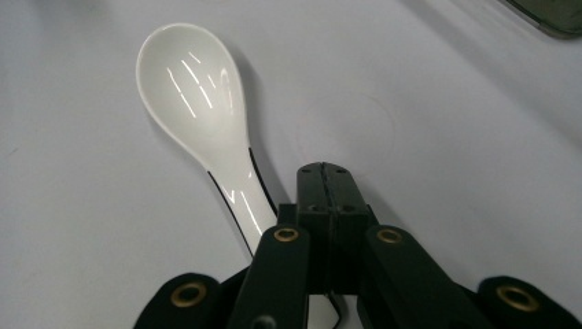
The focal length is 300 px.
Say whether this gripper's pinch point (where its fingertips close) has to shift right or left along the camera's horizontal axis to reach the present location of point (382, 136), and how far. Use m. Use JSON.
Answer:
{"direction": "right", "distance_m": 0.027}

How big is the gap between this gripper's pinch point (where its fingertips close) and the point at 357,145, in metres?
0.022

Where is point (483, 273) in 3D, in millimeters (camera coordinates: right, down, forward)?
(61, 34, 93)

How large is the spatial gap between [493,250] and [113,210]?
145 millimetres

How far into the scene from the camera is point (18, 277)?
0.407ft

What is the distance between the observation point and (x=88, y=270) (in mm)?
119

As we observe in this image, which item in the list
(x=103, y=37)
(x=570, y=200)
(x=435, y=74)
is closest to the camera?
(x=570, y=200)

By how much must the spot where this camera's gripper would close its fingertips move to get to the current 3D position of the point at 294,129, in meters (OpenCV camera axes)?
(-0.007, -0.021, 0.012)

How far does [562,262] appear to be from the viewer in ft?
0.295

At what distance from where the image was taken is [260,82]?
5.36 inches

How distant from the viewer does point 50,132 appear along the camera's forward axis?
15.0 centimetres

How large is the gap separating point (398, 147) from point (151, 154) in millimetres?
105

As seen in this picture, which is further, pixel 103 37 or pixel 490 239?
pixel 103 37

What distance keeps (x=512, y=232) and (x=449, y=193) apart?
0.021m

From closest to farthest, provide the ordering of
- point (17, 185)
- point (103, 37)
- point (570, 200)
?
point (570, 200)
point (17, 185)
point (103, 37)

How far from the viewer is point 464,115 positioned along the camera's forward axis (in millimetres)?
112

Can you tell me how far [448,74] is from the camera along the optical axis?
11.9 cm

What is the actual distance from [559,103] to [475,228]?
0.056m

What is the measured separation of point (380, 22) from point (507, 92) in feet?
0.197

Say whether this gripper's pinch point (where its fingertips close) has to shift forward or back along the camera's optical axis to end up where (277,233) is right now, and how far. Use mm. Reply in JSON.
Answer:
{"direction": "back", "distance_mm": 46}

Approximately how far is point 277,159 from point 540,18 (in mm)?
119

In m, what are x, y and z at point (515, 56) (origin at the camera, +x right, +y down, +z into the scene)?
(0.088, -0.042, 0.116)

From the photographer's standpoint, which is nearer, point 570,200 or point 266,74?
point 570,200

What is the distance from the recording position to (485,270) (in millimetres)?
93

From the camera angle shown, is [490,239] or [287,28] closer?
[490,239]

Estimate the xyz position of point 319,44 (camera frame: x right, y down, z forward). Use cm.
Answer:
(1.3, -5.5, 13.7)

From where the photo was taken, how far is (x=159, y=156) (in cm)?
13.2
